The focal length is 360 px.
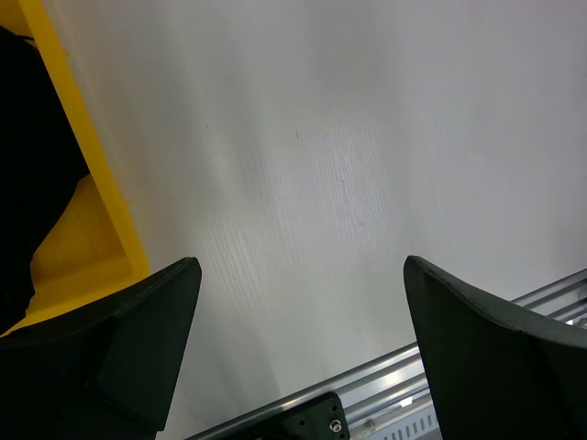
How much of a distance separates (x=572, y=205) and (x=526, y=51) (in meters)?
0.215

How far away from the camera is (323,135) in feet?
1.177

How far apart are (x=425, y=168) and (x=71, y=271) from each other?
1.192ft

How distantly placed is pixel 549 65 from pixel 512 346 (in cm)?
48.3

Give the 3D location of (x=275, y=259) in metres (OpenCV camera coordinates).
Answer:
(-0.023, 0.040, 0.368)

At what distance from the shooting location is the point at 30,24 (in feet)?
0.740

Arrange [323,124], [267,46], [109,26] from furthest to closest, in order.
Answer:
[323,124], [267,46], [109,26]

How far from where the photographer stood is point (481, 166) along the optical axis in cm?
42.1

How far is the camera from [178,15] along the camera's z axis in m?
0.303

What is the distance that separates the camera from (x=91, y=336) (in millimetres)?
75

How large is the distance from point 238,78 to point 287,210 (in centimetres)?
13.2

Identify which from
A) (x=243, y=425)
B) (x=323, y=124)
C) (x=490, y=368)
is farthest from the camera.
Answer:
(x=243, y=425)

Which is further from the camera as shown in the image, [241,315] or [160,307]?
[241,315]

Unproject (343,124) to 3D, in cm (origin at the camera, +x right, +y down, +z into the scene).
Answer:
(4.6, -9.8, 36.3)

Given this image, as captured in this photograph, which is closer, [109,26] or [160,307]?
[160,307]

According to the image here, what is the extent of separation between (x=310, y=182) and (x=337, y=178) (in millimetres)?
30

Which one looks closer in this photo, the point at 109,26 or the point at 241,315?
the point at 109,26

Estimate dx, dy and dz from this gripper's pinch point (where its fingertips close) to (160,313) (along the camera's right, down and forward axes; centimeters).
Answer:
(-4.3, 0.9, -4.0)

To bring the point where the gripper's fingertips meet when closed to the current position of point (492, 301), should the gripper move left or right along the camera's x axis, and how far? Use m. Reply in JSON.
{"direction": "right", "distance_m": 0.051}

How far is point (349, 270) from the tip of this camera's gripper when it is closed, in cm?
25.4

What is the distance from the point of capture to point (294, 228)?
367 mm

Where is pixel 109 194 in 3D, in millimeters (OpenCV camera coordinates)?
(-135, -19, 255)

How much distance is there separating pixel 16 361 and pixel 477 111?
45.3 cm

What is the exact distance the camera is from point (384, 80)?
36.7cm

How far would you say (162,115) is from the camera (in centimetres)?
31.4

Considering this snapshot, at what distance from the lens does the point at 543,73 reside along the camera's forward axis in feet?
1.385

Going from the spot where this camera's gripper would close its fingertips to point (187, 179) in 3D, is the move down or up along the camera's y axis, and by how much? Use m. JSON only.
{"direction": "up", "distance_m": 0.057}
